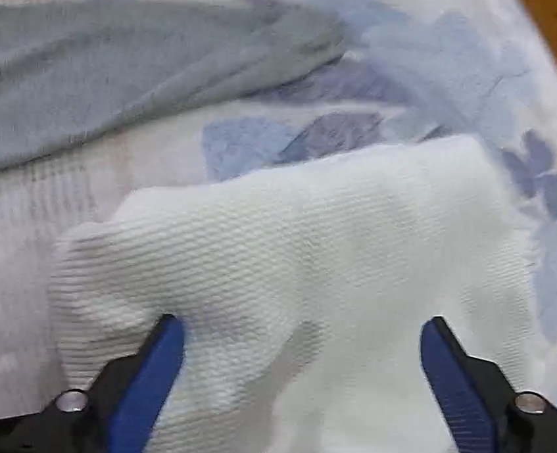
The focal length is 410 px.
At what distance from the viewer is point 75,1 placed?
269 mm

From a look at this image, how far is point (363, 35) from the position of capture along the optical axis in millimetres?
385

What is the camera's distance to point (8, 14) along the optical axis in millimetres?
242

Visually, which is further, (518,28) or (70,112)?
(518,28)

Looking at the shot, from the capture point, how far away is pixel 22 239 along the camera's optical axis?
0.696ft

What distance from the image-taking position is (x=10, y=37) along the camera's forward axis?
0.781ft

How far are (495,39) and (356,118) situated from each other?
0.36 meters

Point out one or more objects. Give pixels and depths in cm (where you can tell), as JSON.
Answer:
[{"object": "grey hoodie", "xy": [39, 76], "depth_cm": 24.1}, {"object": "white waffle-knit sweater", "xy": [317, 293]}]

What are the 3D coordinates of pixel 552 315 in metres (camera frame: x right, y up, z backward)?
(0.315, -0.105, -0.380)

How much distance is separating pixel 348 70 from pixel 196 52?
0.15 metres

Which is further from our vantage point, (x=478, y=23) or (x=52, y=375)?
(x=478, y=23)

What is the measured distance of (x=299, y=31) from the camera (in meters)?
0.35

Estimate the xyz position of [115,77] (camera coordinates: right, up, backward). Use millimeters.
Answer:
(-121, 108, -264)

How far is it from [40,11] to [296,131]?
0.24 metres

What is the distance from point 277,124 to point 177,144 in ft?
0.27

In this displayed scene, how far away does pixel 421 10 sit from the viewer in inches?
17.55

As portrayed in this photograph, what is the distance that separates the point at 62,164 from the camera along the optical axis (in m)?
0.23

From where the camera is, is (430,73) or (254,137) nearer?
(254,137)
